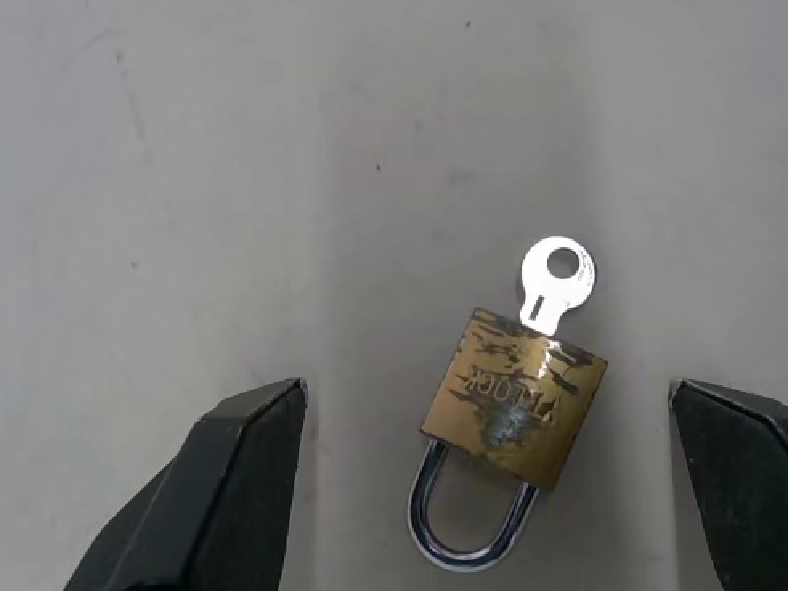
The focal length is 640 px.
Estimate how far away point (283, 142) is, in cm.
11.3
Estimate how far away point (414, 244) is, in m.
0.107
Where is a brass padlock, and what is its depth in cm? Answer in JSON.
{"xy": [511, 405], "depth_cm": 9.6}
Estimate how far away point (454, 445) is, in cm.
9.7
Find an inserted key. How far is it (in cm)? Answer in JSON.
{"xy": [556, 281], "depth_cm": 10.2}
